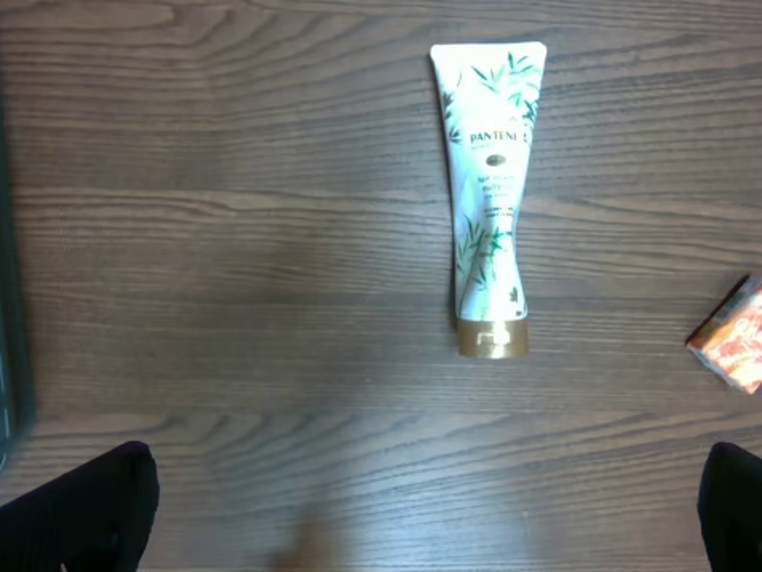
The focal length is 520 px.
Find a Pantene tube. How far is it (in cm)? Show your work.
Location: (489, 198)
Edges: (487, 44), (493, 359)
Apparent size = sqrt((493 - 487)**2 + (359 - 44)**2) = 315 px
Real size ~ 21.1 cm
Depth = focal length * real size / apparent size = 520 * 21.1 / 315 = 34.8 cm
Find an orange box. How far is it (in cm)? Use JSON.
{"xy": [753, 334], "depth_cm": 36.0}
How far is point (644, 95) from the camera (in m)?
0.375
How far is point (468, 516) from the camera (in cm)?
40.3
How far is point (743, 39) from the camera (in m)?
0.375
